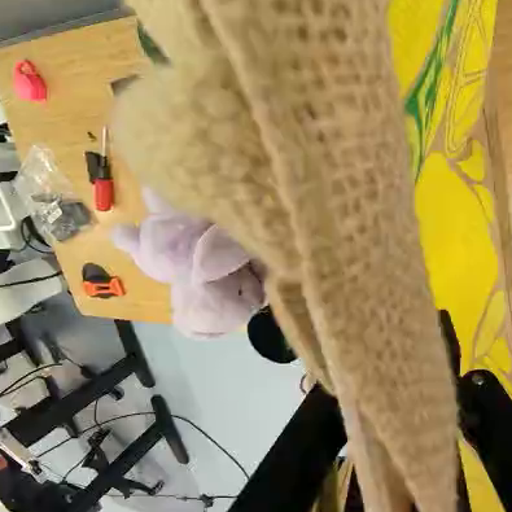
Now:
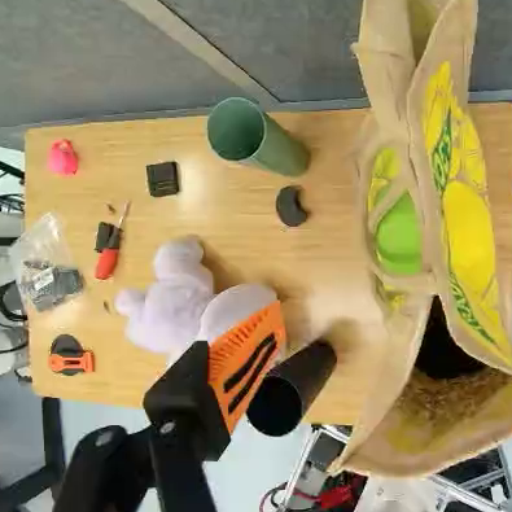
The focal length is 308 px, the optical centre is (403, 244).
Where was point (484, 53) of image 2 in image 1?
out of view
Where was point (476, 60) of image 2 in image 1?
out of view
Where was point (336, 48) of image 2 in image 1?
out of view
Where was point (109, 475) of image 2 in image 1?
on the gripper
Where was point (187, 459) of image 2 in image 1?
on the gripper
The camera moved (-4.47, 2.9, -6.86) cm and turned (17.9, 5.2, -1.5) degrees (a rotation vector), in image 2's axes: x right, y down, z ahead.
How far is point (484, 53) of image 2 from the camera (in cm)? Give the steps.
In image 1: out of view, so can't triangulate
Depth: about 47.6 cm
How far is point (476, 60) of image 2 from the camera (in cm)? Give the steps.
In image 1: out of view, so can't triangulate
Depth: about 49.2 cm
